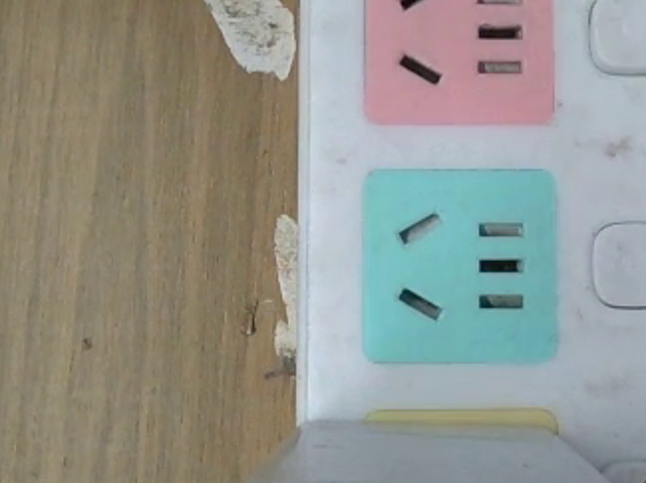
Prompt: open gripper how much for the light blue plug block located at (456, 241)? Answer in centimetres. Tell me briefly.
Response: Approximately 3.3 cm.

